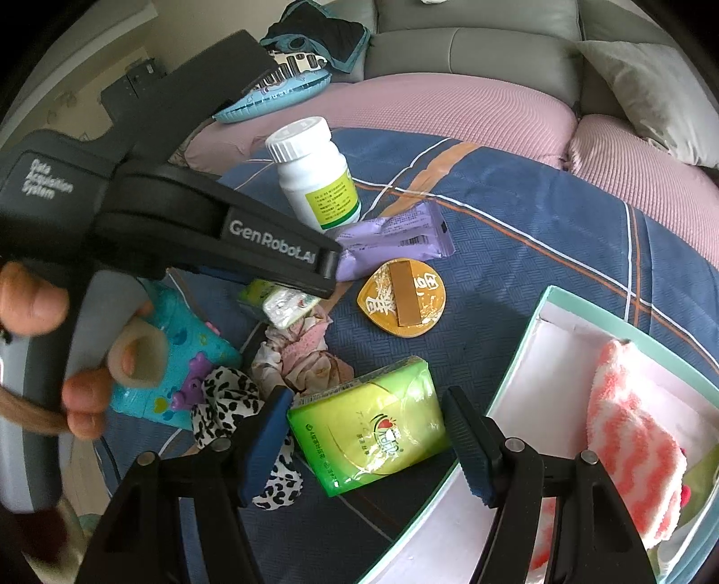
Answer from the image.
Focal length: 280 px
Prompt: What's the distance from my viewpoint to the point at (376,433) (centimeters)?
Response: 10.5 cm

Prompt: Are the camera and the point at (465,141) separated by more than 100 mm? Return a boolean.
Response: True

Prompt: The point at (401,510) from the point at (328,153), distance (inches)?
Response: 9.3 in

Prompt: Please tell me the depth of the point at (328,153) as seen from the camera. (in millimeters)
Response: 182 mm

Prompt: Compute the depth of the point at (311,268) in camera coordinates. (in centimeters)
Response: 9.8 cm

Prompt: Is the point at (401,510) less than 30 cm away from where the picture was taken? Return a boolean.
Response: True

